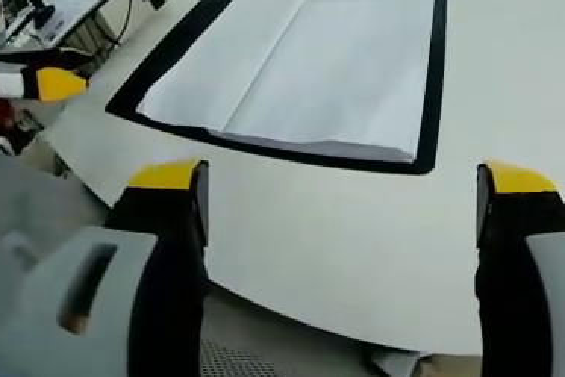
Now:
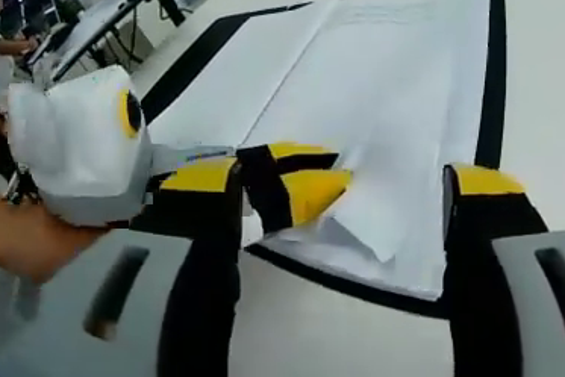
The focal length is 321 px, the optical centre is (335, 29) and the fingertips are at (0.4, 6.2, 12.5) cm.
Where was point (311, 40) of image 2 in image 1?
[294, 17]
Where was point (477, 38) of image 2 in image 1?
[425, 20]
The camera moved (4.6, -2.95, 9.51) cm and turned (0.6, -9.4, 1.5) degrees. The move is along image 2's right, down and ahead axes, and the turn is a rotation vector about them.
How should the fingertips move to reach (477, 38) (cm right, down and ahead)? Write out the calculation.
Match in image 1: (425, 20)
Lens distortion: too large to triangulate
Estimated depth ≈ 25.3 cm
Right of the camera ≈ 12.1 cm
Down from the camera ≈ 0.7 cm
Offset = (right, down, depth) - fingertips = (12.1, 0.7, 25.3) - (0.4, 6.2, 12.5) = (11.7, -5.5, 12.8) cm
Would the fingertips close on that exact spot? no
